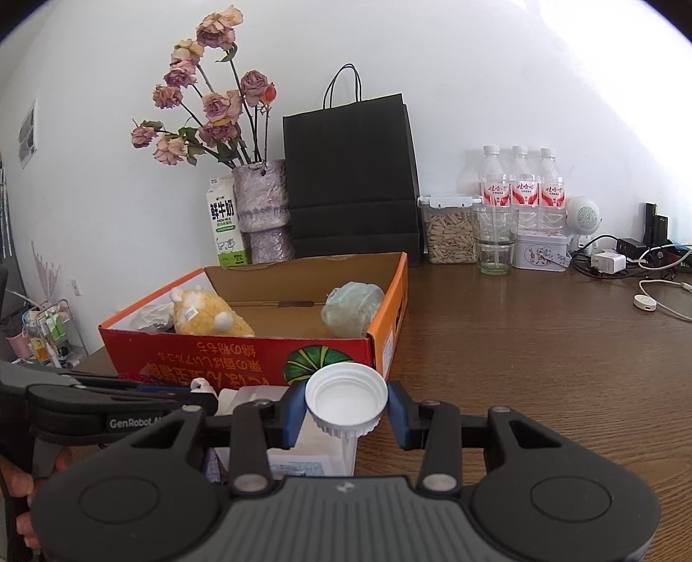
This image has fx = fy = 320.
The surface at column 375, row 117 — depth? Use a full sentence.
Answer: The distance between the lens and the surface at column 375, row 117 is 51.0 cm.
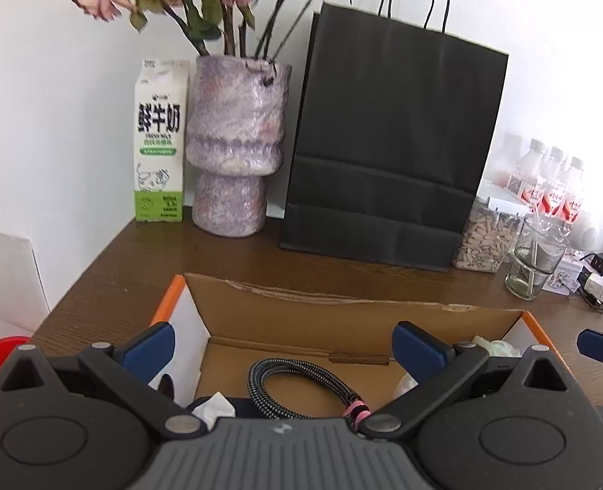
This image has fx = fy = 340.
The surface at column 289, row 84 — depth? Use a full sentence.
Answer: The distance between the lens and the surface at column 289, row 84 is 44.8 cm.
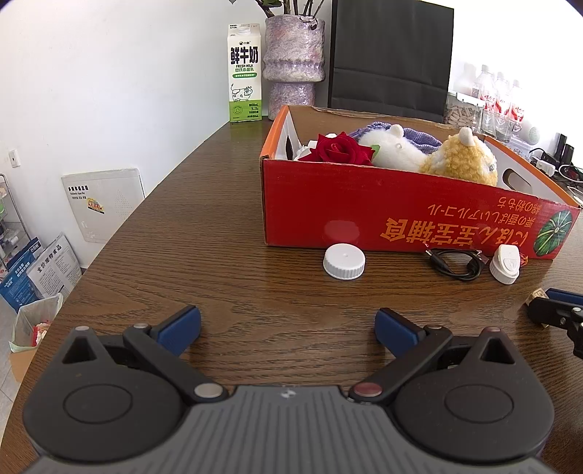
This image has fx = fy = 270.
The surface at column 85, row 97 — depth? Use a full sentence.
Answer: The distance between the lens and the surface at column 85, row 97 is 60.3 cm.
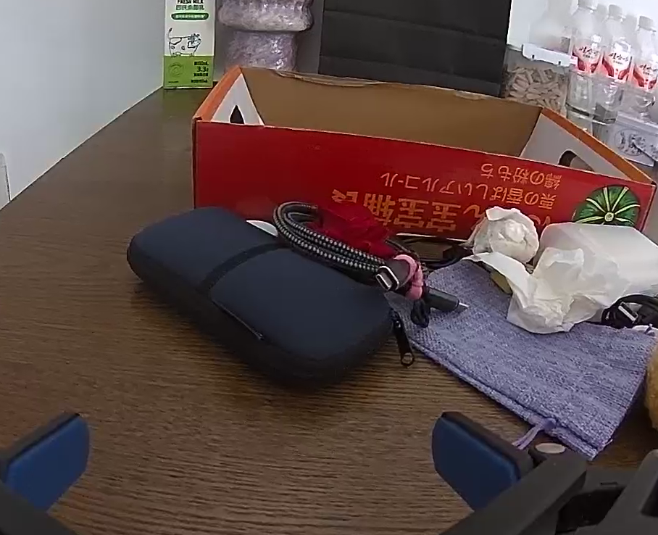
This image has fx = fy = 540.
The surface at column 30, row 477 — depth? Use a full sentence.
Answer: The distance between the lens and the surface at column 30, row 477 is 9.2 cm.
